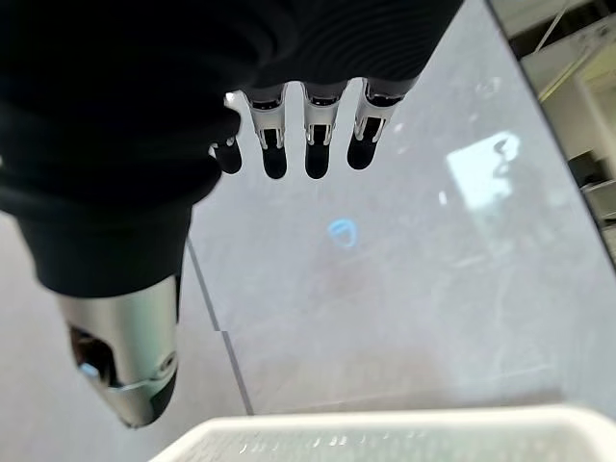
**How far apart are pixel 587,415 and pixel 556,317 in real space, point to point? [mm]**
326 mm.

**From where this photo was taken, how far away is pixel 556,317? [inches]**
17.4 in.

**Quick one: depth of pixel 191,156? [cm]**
6.1 cm.

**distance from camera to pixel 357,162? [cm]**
18.7 cm.

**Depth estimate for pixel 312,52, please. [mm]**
71 mm.

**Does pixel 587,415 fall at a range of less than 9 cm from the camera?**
No.

